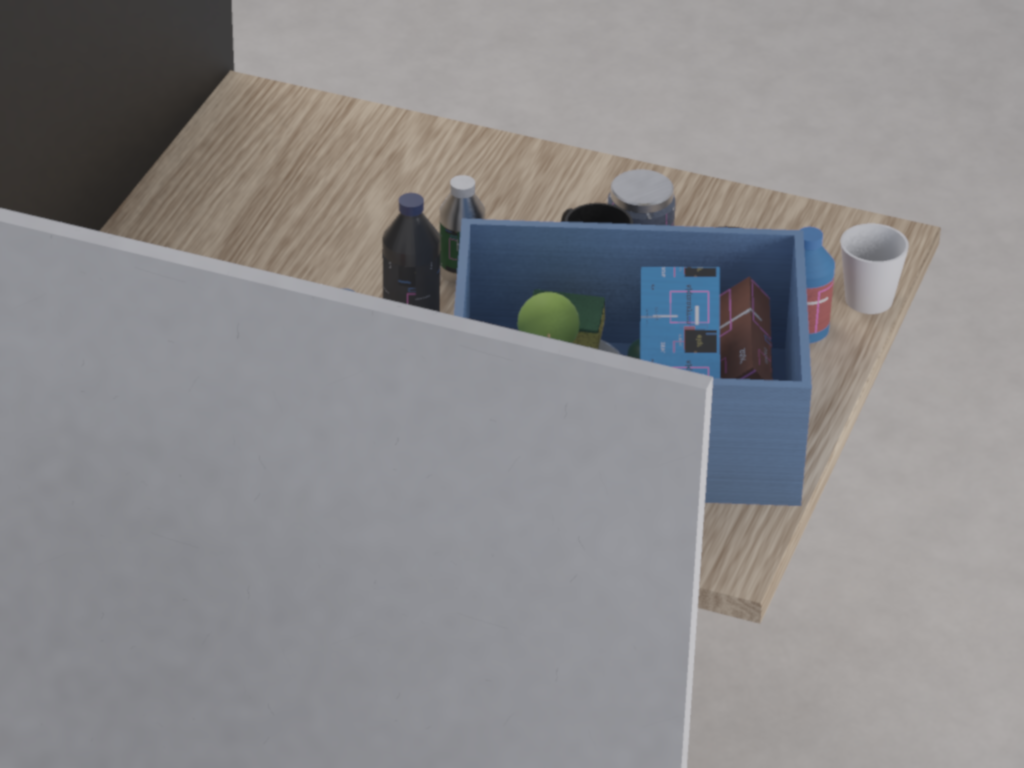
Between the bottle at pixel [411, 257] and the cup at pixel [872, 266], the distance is 0.56 m.
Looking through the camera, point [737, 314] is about 3.94 m away.
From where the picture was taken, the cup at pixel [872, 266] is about 4.08 m away.
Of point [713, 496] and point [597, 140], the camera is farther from point [597, 140].
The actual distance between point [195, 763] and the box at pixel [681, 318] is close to 0.74 m.
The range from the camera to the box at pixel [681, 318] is 3.84 m.
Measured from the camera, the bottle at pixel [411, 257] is 4.01 m away.
